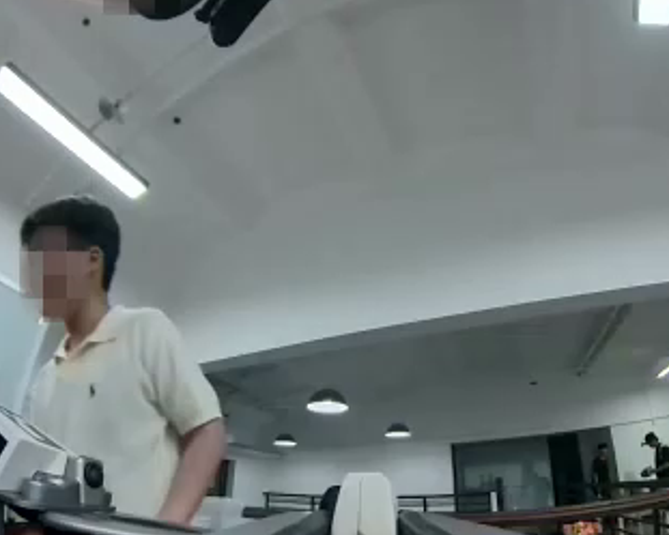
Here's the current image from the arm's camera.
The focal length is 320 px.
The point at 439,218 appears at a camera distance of 2.66m.
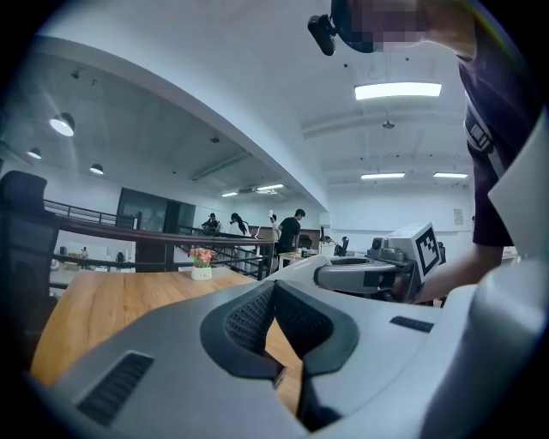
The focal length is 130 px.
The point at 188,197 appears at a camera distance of 5.90m.
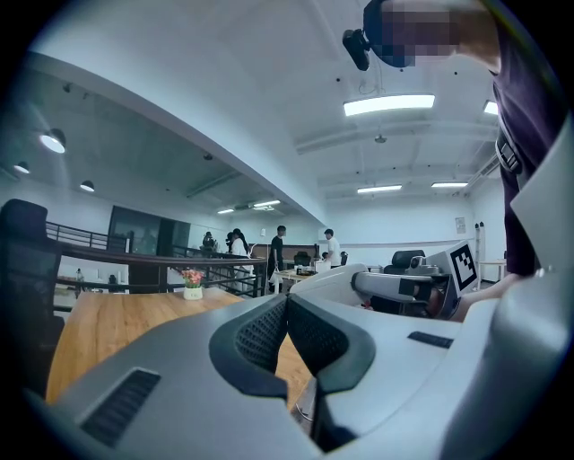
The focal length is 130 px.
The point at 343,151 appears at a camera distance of 3.15m.
